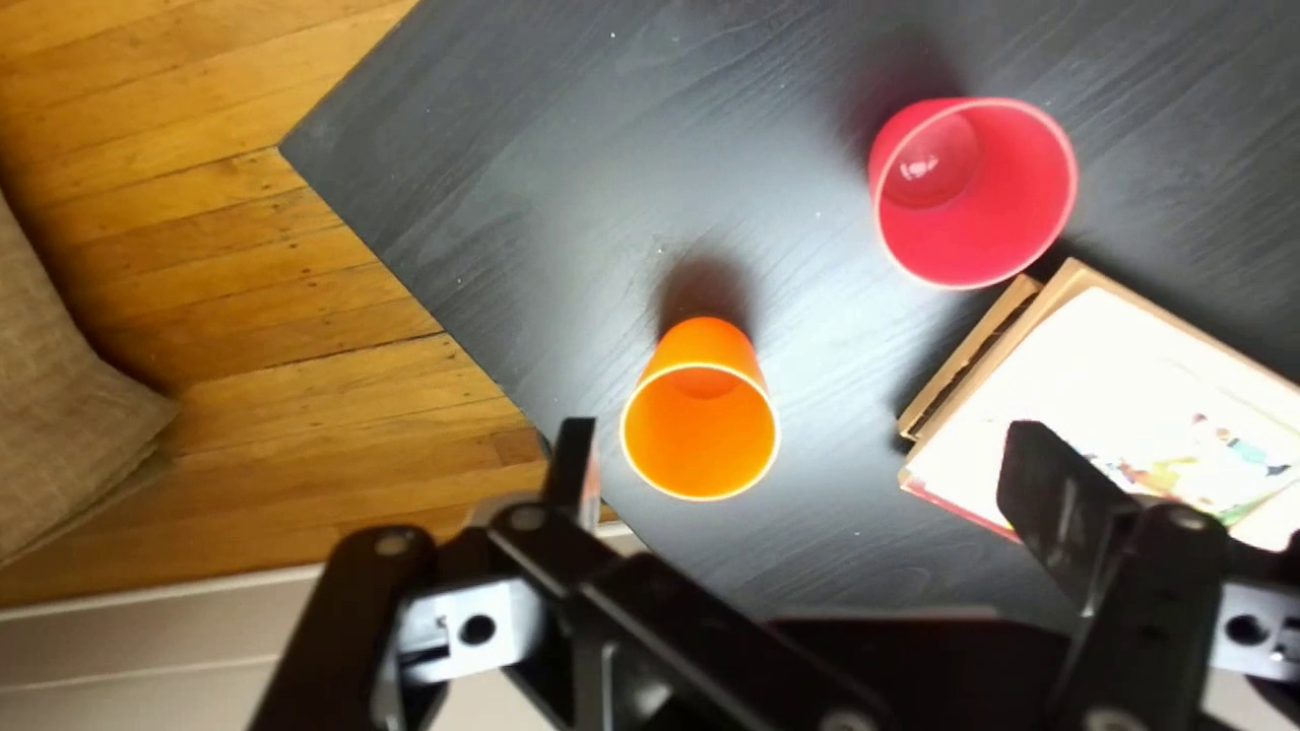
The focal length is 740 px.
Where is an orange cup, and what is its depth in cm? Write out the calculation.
Position in the image: (701, 433)
Edge pixels: (667, 494), (748, 338)
Span in pixels = √((748 − 667)² + (494 − 338)²) = 176 px
True span ≈ 9.3 cm
Depth = focal length × true span ÷ span in pixels = 740 × 9.3 ÷ 176 = 39.1 cm
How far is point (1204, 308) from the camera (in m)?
0.39
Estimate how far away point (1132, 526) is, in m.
0.12
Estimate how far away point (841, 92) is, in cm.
36.2
